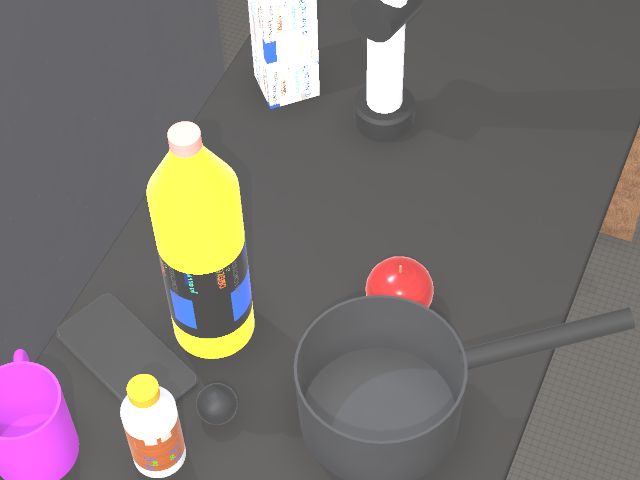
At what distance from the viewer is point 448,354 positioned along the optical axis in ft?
4.30

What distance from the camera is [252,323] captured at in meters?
1.39

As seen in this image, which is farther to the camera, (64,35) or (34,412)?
(64,35)

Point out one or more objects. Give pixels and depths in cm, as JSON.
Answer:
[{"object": "pot", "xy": [401, 382], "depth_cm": 135.0}, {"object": "mug", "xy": [28, 412], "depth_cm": 133.2}]

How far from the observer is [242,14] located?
273.0 centimetres

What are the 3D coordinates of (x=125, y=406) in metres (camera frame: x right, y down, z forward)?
(-0.185, 0.159, 1.224)

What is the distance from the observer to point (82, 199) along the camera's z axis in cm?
207.4

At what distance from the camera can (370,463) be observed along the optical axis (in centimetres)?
124.1

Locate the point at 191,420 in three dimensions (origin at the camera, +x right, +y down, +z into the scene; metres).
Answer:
(-0.133, 0.187, 1.333)

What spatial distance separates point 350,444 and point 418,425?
4.87 inches

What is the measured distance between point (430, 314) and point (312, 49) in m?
0.41

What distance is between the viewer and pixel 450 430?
1258 mm

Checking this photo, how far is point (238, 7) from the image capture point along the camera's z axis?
274.4 centimetres

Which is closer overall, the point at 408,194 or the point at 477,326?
the point at 477,326

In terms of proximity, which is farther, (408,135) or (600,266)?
(600,266)

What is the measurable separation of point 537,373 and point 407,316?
0.16 meters

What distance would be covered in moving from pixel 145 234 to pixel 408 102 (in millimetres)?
353

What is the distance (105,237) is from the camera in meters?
2.20
